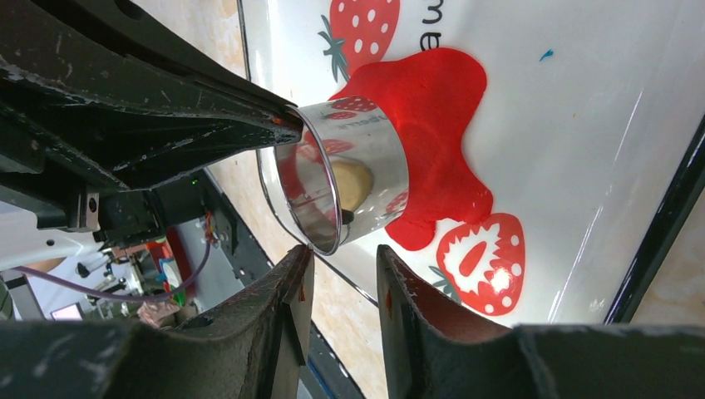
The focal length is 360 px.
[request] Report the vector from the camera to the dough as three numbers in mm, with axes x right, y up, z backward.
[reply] (-1, 11, -140)
